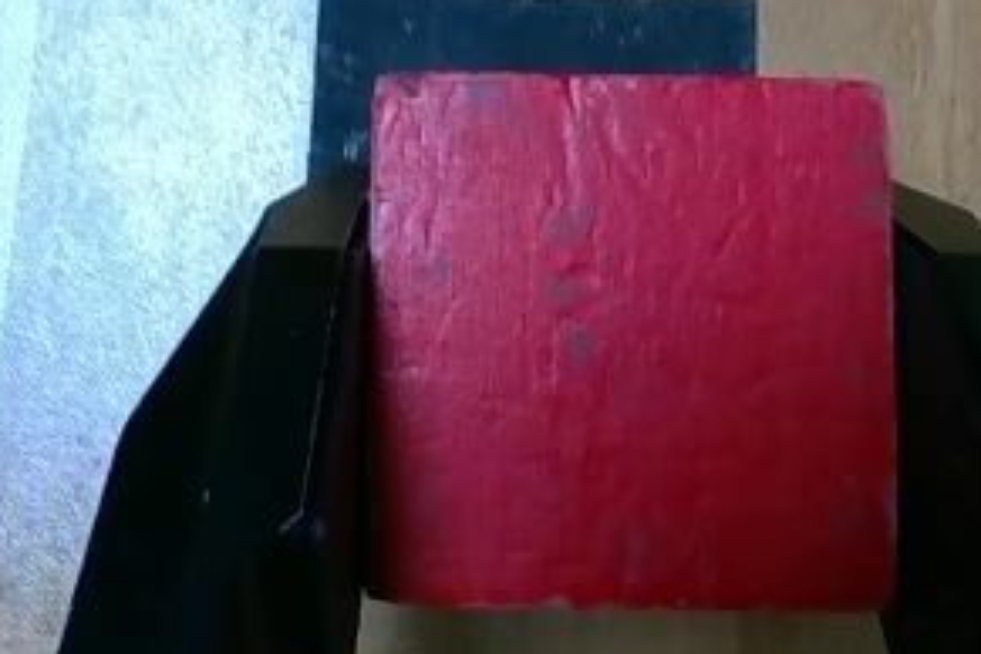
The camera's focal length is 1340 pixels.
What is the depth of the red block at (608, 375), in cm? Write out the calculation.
Real size ≈ 4.1 cm
Opposite edges: (608, 72), (608, 608)
Size in pixels = 608 - 72 = 536 px
Distance = focal length · real size / size in pixels = 1340 · 4.1 / 536 = 10.2 cm
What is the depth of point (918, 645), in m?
0.10
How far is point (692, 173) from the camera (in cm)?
10.5
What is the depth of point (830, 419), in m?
0.10
